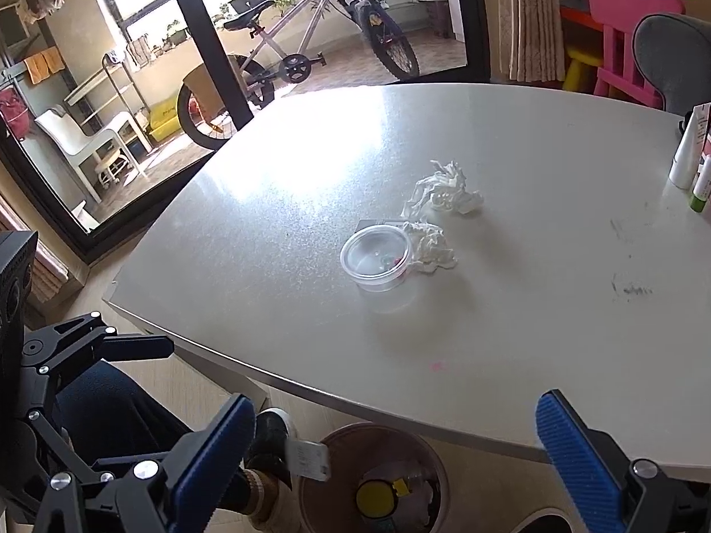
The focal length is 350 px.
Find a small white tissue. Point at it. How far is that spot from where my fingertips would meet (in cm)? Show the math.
Where the fingertips would meet: at (396, 396), depth: about 12.9 cm
Small white tissue: at (432, 253), depth: about 28.2 cm
Ahead = object depth - fingertip depth = 28.2 - 12.9 = 15.3 cm
Right of the fingertips: about 3.0 cm
Down from the fingertips: about -7.4 cm
Distance = sqrt(ahead^2 + right^2 + down^2) = sqrt(15.3^2 + 3.0^2 + (-7.4)^2) = 17.3 cm
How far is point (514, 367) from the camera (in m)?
0.232
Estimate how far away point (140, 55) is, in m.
1.767
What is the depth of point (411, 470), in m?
0.594
